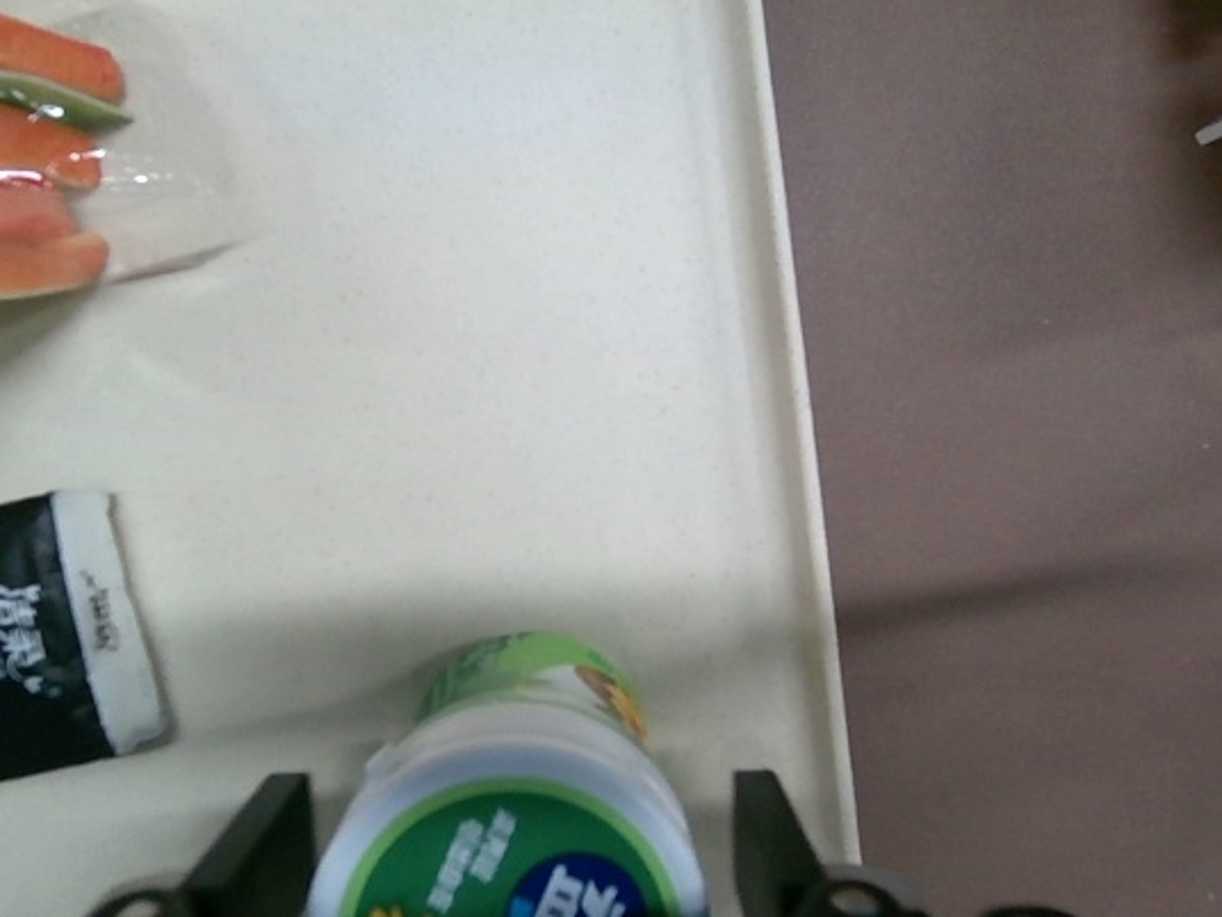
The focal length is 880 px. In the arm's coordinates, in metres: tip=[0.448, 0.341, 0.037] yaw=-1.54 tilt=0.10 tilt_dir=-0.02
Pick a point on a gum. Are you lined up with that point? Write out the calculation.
Gum: pixel (509, 899)
Spot straight below the gripper: (529, 793)
Offset right in the picture ~ 0.000 m
Offset up in the picture ~ 0.001 m
Picture right, in the arm's axes = (cos(yaw), sin(yaw)) = (cos(-1.54), sin(-1.54)) = (0.031, -1.000)
Picture up, in the arm's axes = (-sin(yaw), cos(yaw)) = (1.000, 0.031)
Move = offset right * picture right + offset up * picture up = 0.000 * (0.031, -1.000) + 0.001 * (1.000, 0.031) = (0.001, 0.000) m
Target = tip + move = (0.448, 0.341) + (0.001, 0.000) = (0.449, 0.341) m
Distance to move = sqrt(0.001**2 + 0.000**2) = 0.001 m
Lined up (within 0.02 m)? 0.001 < 0.02, so yes
